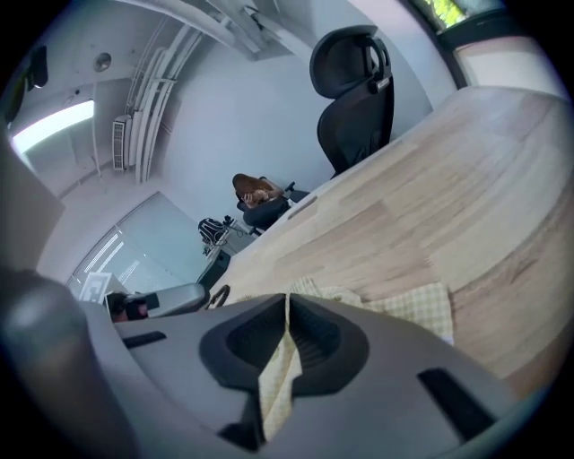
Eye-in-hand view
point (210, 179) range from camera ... 1.84 meters
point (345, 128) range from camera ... 0.30 meters
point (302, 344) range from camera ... 0.08 meters
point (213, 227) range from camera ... 1.85 meters
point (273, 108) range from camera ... 1.21 meters
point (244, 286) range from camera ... 0.33 meters
